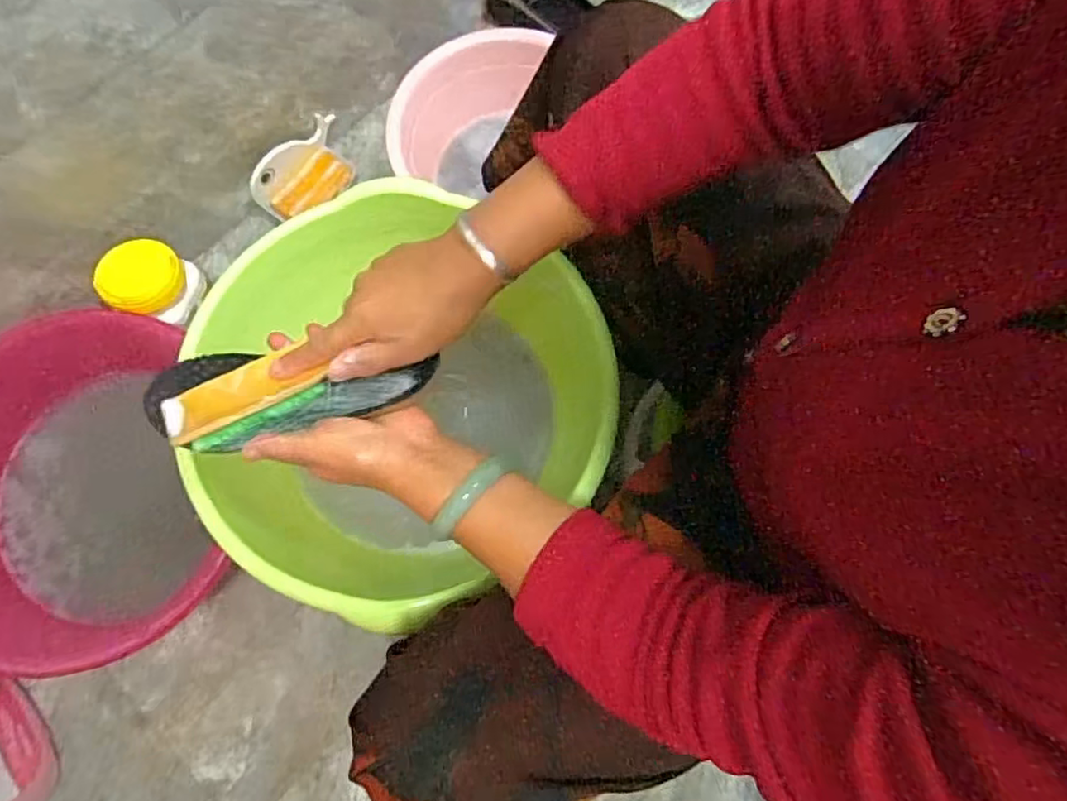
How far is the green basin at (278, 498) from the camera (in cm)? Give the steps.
Edge pixels: (396, 178), (396, 635)
Actual size ≈ 41.1 cm
Apparent size = 635 − 178 = 457 px
Focal length ≈ 620 px
Distance from the camera = focal length × actual size ÷ apparent size = 620 × 41.1 ÷ 457 = 55.8 cm
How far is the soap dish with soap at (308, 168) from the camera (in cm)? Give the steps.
Edge pixels: (249, 187), (335, 117)
Actual size ≈ 15.6 cm
Apparent size = √((335 − 249)² + (187 − 117)²) = 111 px
Distance from the camera = focal length × actual size ÷ apparent size = 620 × 15.6 ÷ 111 = 87.1 cm
